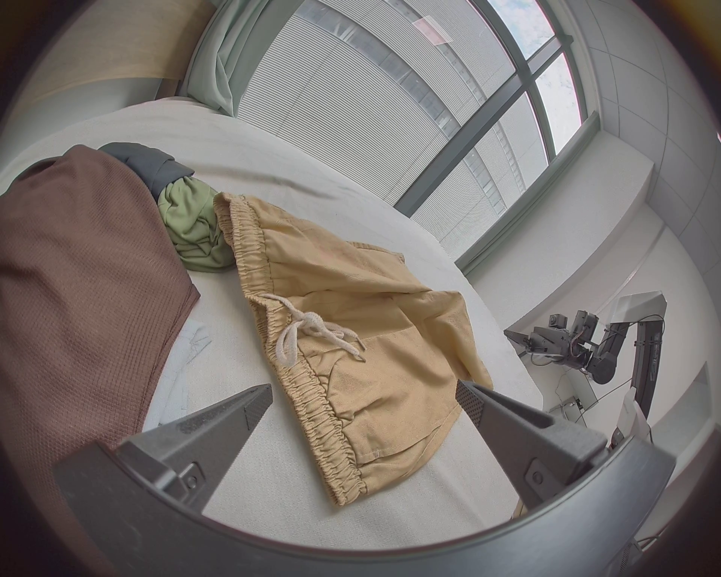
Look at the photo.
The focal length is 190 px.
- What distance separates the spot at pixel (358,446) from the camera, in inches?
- I'd estimate 5.2 inches.
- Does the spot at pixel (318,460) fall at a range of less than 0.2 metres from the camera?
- Yes.
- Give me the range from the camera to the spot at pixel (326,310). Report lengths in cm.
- It's roughly 21.7 centimetres from the lens.
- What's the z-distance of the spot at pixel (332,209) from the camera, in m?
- The spot at pixel (332,209) sits about 0.492 metres away.
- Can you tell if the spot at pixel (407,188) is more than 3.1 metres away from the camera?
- No.
